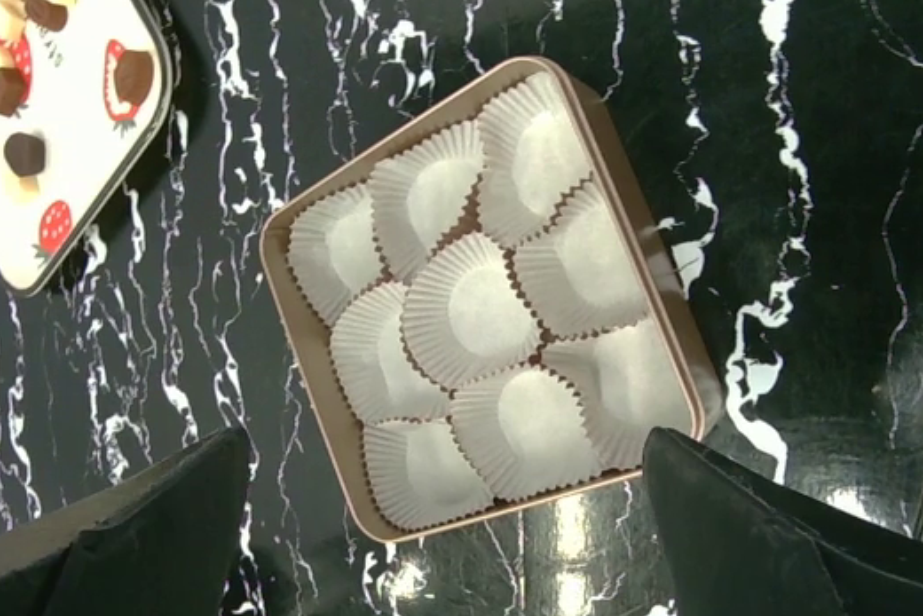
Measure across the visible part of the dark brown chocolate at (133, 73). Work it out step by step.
Real size ~ 3.6 cm
Edges: (129, 102), (138, 50)
Apparent size = sqrt((138 - 129)**2 + (102 - 50)**2) = 53 px
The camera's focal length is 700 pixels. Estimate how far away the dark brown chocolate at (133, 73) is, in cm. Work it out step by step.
Depth = focal length * real size / apparent size = 700 * 3.6 / 53 = 47.5 cm
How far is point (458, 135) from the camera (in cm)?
34.1
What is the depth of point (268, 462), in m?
0.466
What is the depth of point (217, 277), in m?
0.471
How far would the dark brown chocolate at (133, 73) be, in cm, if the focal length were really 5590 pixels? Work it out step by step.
Depth = focal length * real size / apparent size = 5590 * 3.6 / 53 = 379.7 cm
